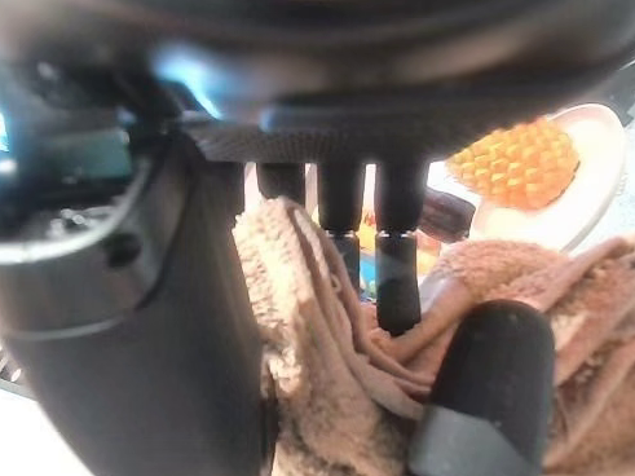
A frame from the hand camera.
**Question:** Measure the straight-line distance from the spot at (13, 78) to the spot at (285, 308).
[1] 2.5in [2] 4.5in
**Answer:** [1] 2.5in

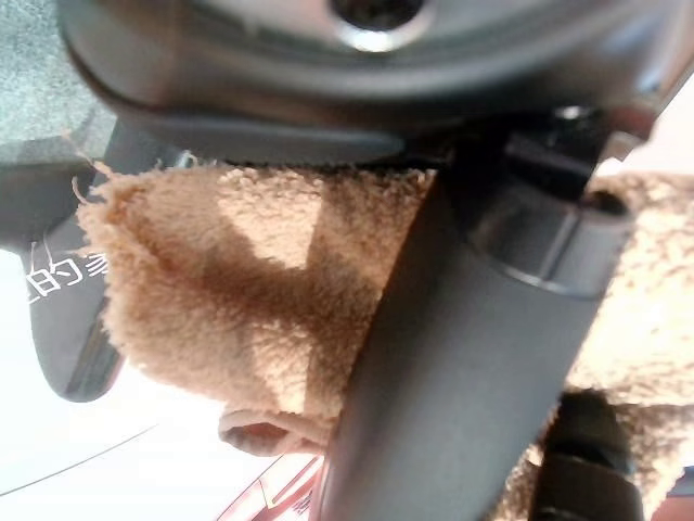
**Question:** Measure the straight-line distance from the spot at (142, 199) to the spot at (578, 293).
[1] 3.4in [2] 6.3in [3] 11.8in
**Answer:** [1] 3.4in

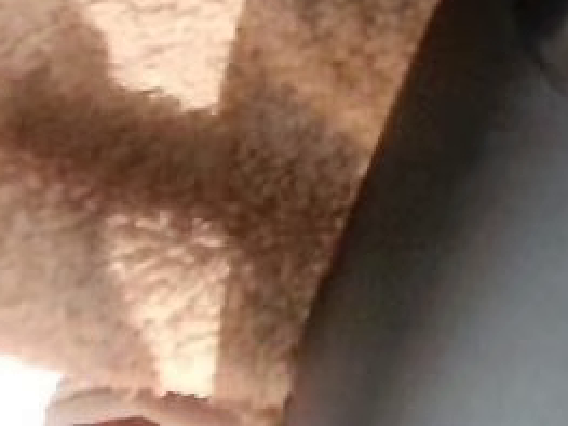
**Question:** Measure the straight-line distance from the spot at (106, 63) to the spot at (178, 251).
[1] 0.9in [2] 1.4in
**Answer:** [1] 0.9in

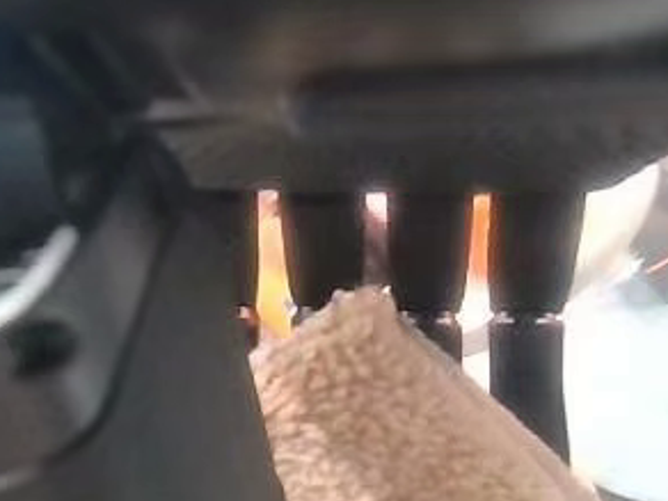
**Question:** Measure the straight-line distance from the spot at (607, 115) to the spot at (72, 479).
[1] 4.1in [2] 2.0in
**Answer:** [2] 2.0in

